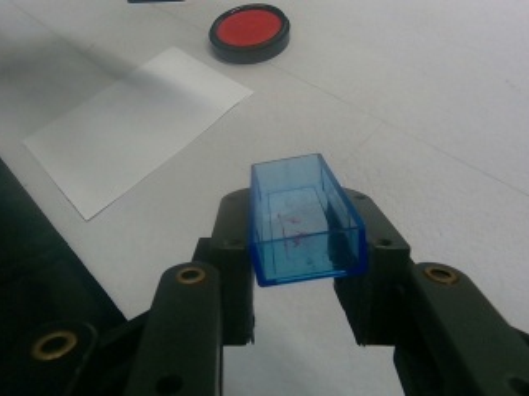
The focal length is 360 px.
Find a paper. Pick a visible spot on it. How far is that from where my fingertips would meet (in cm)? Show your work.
Where the fingertips would meet: at (288, 218), depth ≈ 11.2 cm
Paper: at (108, 142), depth ≈ 26.1 cm
Forward = object depth - fingertip depth = 26.1 - 11.2 = 14.9 cm
Right of the fingertips ≈ -12.0 cm
Down from the fingertips ≈ -4.6 cm
Distance = sqrt(forward^2 + right^2 + down^2) = sqrt(14.9^2 + (-12.0)^2 + (-4.6)^2) = 19.7 cm
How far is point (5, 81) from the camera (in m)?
0.316
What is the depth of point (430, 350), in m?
0.059
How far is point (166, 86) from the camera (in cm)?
29.0
